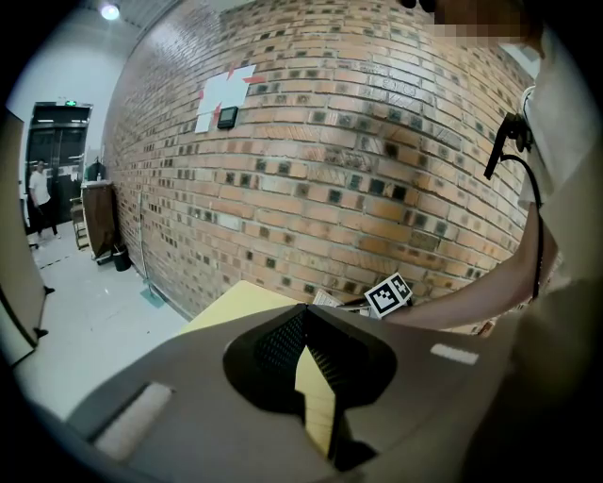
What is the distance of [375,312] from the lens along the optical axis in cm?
27.8

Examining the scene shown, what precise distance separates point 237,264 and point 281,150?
50.7 cm

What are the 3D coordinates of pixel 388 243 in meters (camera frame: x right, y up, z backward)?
(0.285, -0.023, -0.432)

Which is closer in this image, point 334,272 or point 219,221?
point 334,272

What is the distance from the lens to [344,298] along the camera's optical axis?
20.62 inches

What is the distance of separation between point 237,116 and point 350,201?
1.782 ft

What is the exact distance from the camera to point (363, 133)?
36.2 centimetres

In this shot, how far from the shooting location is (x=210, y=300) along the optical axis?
2.490ft

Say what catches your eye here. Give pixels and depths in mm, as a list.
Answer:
- card [324, 298]: 432 mm

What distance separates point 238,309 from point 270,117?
2.302 feet

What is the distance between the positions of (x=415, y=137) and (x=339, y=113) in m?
0.253

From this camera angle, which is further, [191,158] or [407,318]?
[191,158]

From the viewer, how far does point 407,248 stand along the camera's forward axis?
0.418 m

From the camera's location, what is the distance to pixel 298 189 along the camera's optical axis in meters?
0.459

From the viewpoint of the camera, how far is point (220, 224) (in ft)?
1.902

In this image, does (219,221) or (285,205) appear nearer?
(285,205)

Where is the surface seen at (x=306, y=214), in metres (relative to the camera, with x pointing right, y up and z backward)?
(0.013, 0.076, -0.475)

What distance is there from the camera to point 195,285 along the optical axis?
0.764 metres
